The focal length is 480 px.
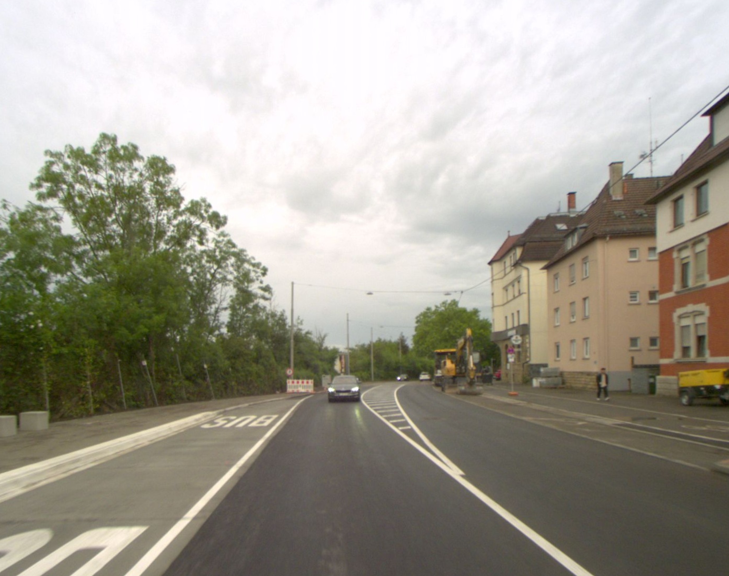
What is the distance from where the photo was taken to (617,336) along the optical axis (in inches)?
1269

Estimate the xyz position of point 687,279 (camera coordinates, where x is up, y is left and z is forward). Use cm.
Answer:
(17, -1476, 2419)

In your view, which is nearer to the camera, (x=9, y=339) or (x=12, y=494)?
(x=12, y=494)

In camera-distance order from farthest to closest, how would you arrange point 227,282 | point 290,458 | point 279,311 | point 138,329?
point 279,311
point 227,282
point 138,329
point 290,458

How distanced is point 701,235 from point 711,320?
3.75 meters

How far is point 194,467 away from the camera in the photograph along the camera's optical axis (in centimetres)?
816

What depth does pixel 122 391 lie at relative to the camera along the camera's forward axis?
62.9 feet

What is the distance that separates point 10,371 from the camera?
517 inches

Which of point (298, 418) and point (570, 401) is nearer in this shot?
point (298, 418)

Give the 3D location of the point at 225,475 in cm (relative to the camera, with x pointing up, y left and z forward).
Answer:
(-311, 237, 748)

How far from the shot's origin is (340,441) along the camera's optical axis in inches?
433

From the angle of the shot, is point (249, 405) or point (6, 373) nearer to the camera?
point (6, 373)

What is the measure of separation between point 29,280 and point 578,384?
1339 inches

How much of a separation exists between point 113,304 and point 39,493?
1275 cm

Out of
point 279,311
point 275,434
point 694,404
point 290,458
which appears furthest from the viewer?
point 279,311

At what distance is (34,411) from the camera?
45.6 ft

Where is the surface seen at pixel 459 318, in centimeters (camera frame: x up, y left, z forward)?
(-525, -1502, 8037)

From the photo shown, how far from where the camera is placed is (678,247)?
973 inches

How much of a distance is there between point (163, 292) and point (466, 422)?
50.0 feet

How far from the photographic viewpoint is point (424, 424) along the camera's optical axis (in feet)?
46.9

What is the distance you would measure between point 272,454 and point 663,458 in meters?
7.39

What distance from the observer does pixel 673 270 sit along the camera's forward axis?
81.8ft

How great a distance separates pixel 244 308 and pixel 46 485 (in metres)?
33.8
